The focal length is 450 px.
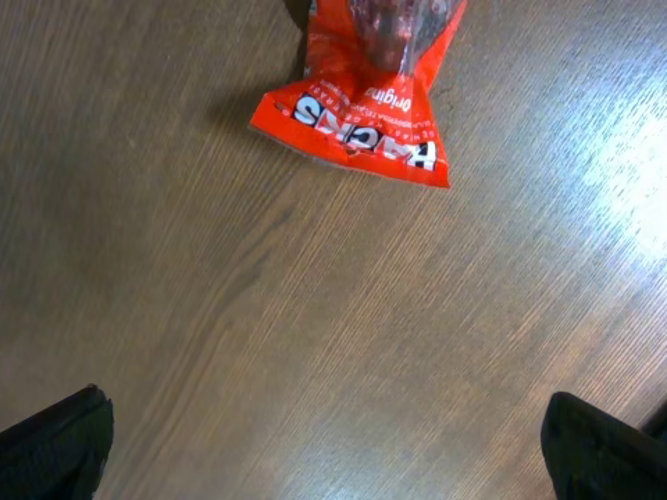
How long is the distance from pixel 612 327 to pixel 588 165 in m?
0.12

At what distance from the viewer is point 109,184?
30.6 centimetres

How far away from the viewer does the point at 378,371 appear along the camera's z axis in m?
0.34

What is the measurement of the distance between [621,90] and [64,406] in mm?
325

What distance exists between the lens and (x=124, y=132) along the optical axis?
0.30 meters

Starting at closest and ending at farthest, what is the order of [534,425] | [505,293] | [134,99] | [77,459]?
[77,459] → [134,99] → [505,293] → [534,425]

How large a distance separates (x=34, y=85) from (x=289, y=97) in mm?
181

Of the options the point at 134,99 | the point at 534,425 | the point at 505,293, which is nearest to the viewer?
the point at 134,99

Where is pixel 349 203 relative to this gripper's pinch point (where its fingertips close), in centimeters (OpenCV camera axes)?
(1.3, -6.6, 20.9)

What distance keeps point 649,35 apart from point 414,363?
0.26 meters

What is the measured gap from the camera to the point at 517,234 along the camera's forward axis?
30.5 cm

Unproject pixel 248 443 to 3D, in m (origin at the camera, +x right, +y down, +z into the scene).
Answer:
(-0.069, 0.156, 0.362)

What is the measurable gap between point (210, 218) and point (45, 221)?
0.397ft

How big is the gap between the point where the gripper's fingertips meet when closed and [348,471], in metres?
0.31

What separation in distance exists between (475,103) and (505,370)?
0.19 metres

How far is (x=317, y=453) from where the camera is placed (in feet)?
1.19

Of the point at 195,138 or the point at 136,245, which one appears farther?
the point at 136,245

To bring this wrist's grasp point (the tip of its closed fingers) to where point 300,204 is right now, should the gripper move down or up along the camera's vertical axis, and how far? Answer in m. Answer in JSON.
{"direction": "up", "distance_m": 0.065}

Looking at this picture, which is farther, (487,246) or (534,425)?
(534,425)

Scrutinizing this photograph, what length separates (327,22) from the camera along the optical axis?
25.8 cm

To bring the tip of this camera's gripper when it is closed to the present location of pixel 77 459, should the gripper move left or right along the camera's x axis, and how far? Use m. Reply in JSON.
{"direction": "left", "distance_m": 0.046}

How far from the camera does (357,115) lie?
0.24 m

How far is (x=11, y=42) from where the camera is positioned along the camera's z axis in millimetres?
283

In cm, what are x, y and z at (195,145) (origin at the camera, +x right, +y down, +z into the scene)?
(-9.2, -6.9, 29.7)

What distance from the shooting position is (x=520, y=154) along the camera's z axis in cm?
29.0

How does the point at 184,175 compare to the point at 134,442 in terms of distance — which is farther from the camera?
the point at 134,442

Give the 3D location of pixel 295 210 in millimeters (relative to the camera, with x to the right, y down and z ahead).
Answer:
(-26, -27, 306)
